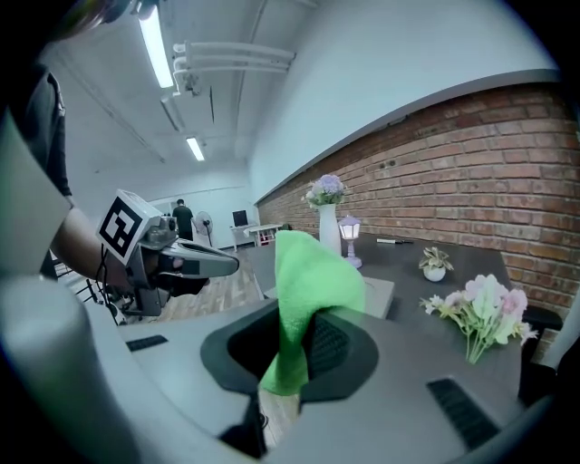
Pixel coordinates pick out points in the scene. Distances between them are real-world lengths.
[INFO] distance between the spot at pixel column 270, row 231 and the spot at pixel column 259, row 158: 1.7 m
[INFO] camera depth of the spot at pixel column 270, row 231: 2.6 m
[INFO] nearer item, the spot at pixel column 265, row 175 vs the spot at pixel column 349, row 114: the spot at pixel column 349, row 114
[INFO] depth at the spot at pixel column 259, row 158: 2.8 m
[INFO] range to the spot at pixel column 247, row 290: 1.8 m
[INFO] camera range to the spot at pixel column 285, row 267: 0.1 m
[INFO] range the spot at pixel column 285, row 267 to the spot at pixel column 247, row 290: 2.0 m
